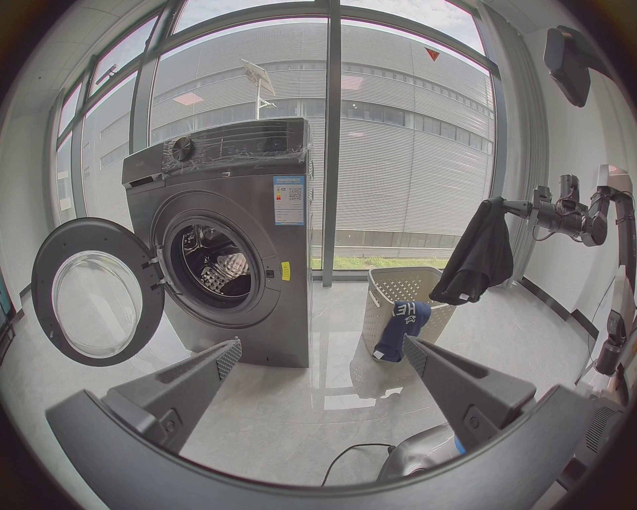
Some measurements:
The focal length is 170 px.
- Find the distance between the spot at 165,186 and the camera.
- about 13.3 inches
- Tell me how far into the scene the spot at 407,154 sits, measured from the camera.
- about 38.9 inches
- Which lies at a shorter distance from the camera: the spot at 449,308 or the spot at 357,187?
- the spot at 449,308
- What's nearer the camera in this picture, the spot at 277,355 or the spot at 438,277?
- the spot at 277,355
